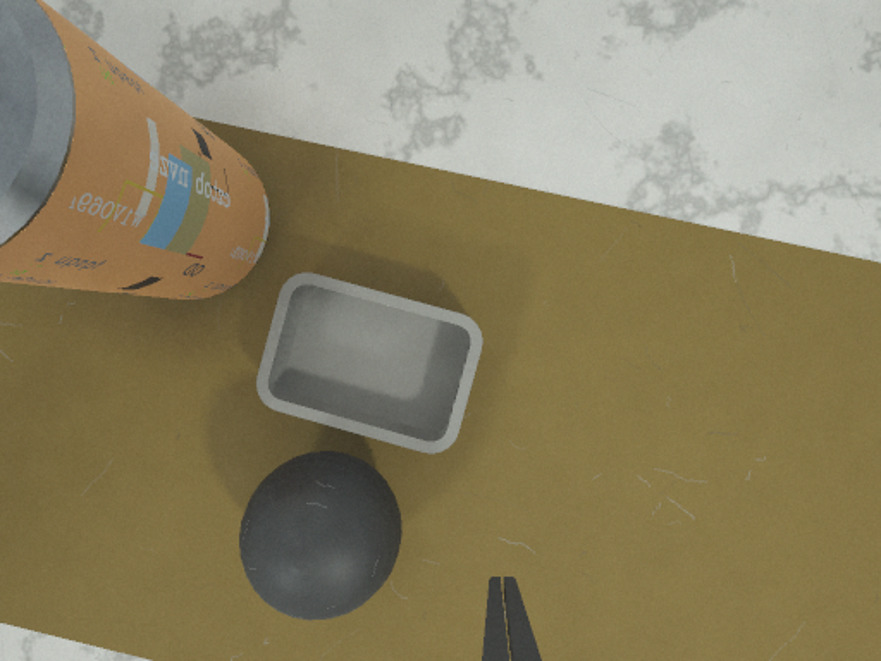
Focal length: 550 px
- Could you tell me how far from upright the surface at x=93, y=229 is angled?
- roughly 0°
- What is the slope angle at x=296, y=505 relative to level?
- roughly 37°
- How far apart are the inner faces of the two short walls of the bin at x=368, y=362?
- roughly 6.9 cm
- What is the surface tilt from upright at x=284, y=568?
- roughly 80°
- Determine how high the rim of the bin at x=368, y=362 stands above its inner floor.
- roughly 1.9 cm
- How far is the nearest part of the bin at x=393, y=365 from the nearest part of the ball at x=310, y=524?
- roughly 0.8 cm
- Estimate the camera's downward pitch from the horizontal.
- roughly 88°
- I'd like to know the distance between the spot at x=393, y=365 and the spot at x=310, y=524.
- roughly 7.1 cm
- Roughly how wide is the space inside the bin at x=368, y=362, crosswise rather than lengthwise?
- roughly 4.4 cm
